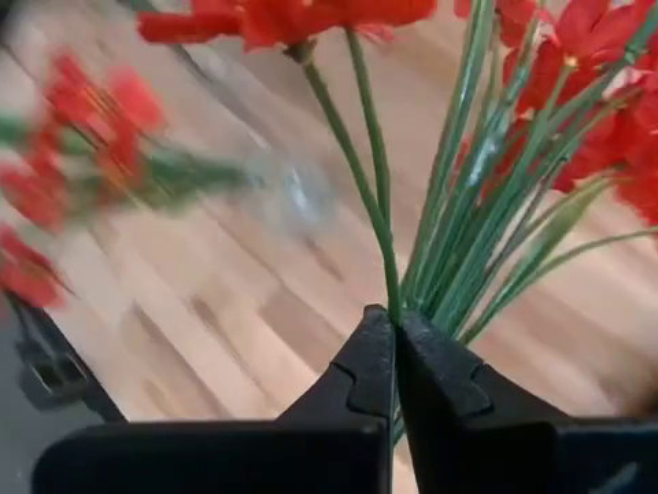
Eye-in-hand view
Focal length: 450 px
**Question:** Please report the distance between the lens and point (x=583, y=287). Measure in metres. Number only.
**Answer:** 0.324

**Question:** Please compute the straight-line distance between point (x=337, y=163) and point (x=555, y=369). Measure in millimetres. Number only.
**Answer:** 253

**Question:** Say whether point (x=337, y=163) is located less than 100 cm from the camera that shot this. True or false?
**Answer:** true

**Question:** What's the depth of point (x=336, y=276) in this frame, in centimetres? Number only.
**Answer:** 40.3

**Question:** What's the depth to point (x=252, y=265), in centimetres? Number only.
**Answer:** 43.8

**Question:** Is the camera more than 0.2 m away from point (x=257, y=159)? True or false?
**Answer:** true

